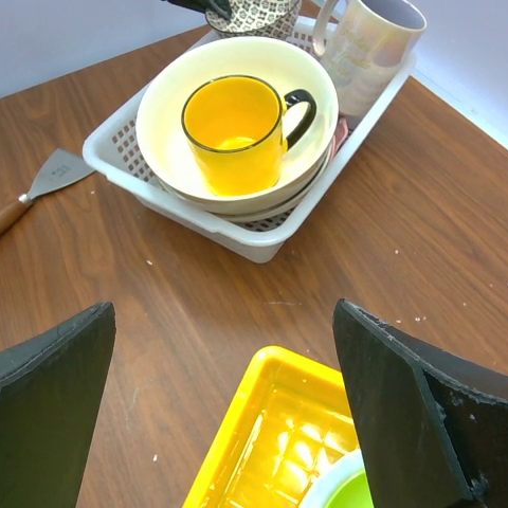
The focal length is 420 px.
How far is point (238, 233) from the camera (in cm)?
37.1
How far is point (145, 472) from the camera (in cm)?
37.0
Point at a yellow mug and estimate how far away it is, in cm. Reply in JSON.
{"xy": [231, 119], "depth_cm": 41.2}
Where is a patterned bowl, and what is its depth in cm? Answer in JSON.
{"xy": [264, 18], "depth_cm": 46.9}
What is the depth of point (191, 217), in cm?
38.6
